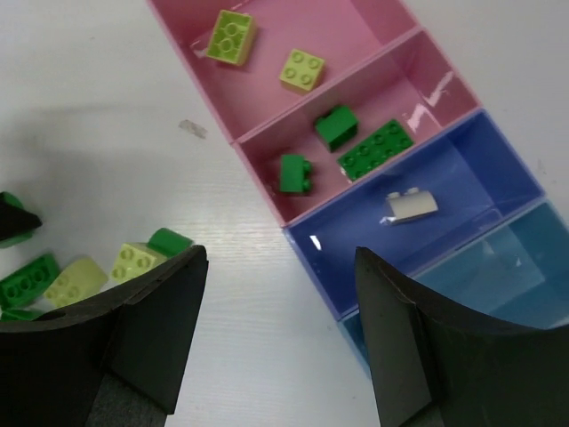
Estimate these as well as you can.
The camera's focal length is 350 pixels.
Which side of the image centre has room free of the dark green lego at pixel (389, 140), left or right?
Left

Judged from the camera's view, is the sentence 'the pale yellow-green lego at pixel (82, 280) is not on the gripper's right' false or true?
True

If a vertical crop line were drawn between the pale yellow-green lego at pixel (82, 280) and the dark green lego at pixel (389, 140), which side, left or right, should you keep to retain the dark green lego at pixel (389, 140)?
Right

